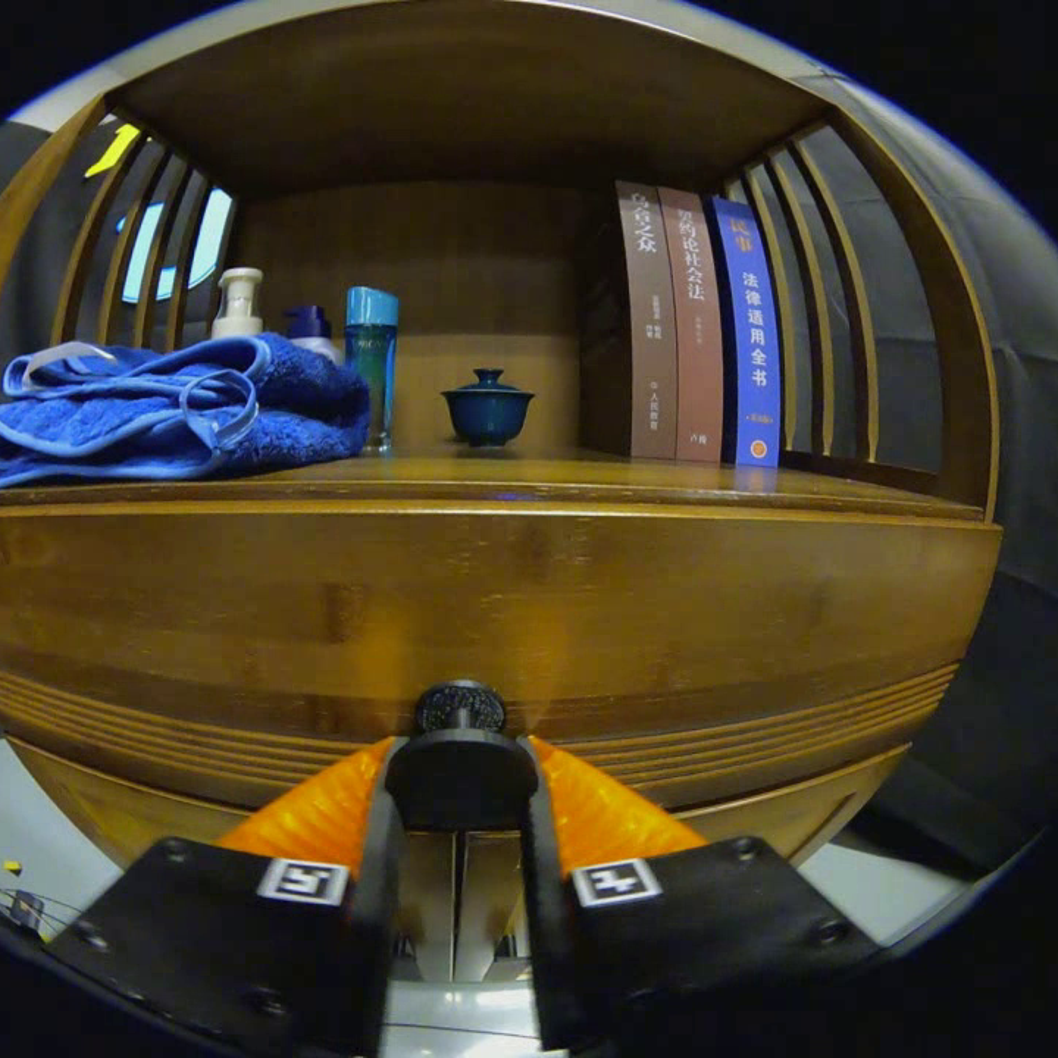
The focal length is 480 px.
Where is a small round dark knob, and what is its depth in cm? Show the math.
Location: (460, 709)
Edge pixels: (414, 707), (504, 705)
Size in pixels = √((504 - 414)² + (707 - 705)²) = 90 px
Real size ≈ 2.6 cm
Depth = focal length × real size / size in pixels = 480 × 2.6 / 90 = 13.9 cm
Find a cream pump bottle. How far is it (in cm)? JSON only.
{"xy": [237, 300], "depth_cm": 30.9}
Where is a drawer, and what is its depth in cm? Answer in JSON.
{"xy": [457, 617], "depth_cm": 13.3}
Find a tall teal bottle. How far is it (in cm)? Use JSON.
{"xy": [372, 360], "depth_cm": 32.0}
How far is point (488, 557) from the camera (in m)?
0.129
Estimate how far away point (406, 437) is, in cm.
47.4
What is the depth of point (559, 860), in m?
0.074
